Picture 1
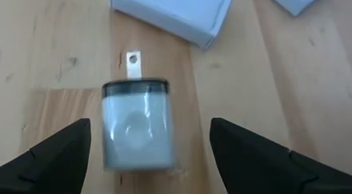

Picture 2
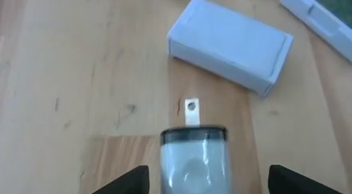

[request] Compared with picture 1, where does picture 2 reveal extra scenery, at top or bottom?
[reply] Top.
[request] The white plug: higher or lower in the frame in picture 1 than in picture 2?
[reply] Higher.
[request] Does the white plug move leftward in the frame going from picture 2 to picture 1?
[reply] Yes.
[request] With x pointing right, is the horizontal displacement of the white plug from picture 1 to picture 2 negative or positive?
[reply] Positive.
